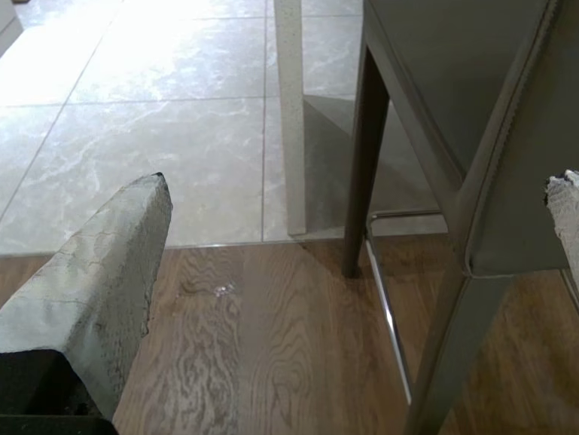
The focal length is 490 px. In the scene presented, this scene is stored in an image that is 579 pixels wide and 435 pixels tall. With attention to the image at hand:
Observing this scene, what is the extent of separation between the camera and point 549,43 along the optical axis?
0.223 metres

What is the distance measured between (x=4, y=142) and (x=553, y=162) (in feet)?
4.743

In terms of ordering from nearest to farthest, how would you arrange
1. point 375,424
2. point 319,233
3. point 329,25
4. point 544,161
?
point 544,161 < point 375,424 < point 319,233 < point 329,25

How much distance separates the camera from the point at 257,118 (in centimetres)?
142.0

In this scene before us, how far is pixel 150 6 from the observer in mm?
2003

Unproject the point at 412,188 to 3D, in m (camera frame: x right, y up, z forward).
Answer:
(0.301, 0.070, 1.183)

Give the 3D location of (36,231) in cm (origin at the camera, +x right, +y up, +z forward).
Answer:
(-56.3, -3.2, 112.3)

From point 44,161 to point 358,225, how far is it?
864mm

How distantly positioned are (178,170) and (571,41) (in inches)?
44.33

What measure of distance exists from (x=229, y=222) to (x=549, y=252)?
86.0cm

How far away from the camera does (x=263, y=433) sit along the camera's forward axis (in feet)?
2.611

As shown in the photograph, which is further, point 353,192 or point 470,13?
point 353,192

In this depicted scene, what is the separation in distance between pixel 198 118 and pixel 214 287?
613 mm

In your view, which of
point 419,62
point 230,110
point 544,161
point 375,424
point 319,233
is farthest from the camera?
point 230,110

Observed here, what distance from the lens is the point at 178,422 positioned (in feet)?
2.672

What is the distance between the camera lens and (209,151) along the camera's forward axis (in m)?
1.314

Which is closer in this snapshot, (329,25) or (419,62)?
(419,62)

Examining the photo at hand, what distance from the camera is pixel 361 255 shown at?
3.409 feet

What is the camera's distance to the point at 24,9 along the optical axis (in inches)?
79.11

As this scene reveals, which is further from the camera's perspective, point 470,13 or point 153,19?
point 153,19

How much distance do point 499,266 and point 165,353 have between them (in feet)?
2.332

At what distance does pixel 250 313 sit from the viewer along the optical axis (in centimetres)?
95.2

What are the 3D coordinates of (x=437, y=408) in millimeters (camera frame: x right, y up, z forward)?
(156, -201, 507)
